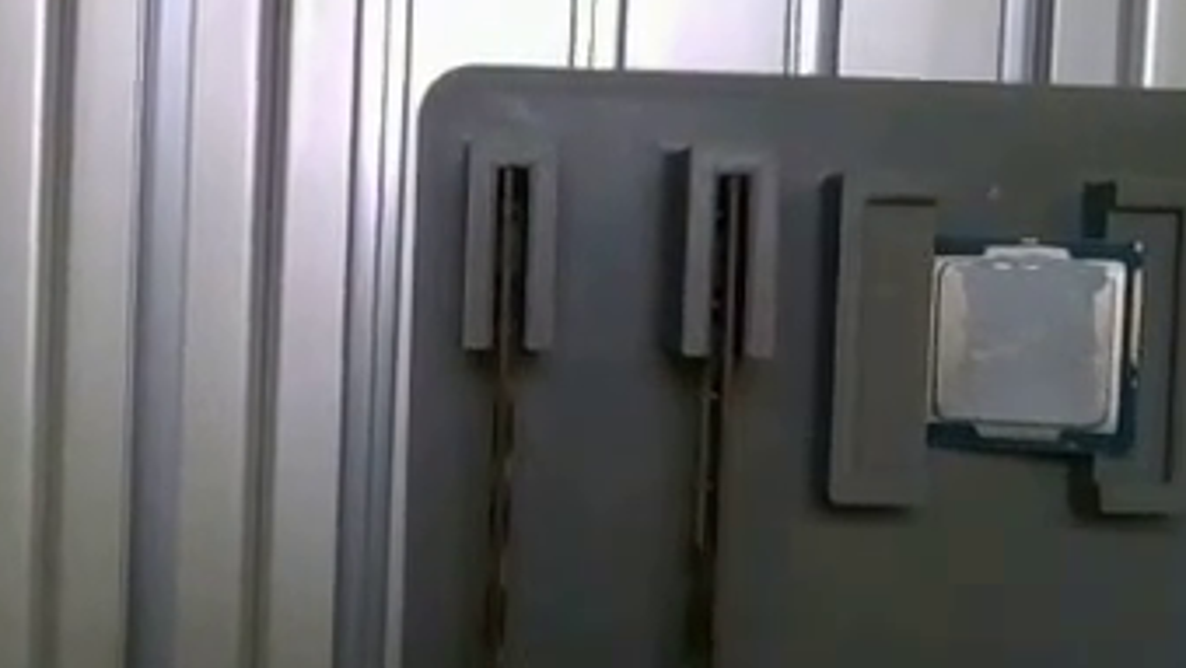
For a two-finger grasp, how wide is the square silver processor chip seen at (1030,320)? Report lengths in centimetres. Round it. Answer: About 3 cm.
